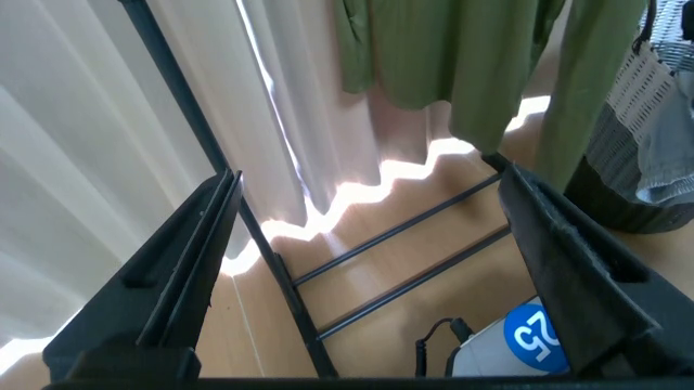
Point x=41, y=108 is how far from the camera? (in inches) 22.4 inches
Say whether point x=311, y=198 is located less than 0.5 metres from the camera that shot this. nope
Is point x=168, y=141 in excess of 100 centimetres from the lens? nope
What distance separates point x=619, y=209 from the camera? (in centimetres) 81.1 centimetres
